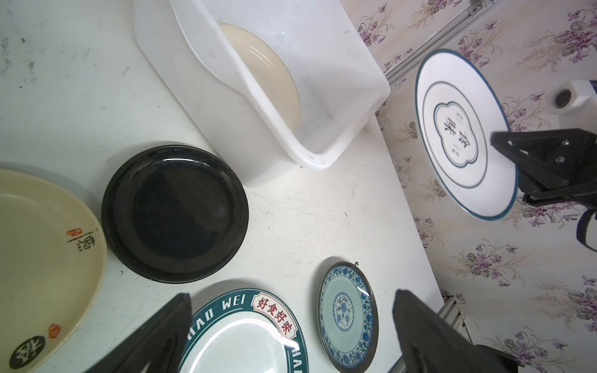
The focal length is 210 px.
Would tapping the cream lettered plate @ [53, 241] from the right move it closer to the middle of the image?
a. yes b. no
b. no
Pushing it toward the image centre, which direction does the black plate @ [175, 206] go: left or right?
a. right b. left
a. right
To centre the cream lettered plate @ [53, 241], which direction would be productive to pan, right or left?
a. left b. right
a. left
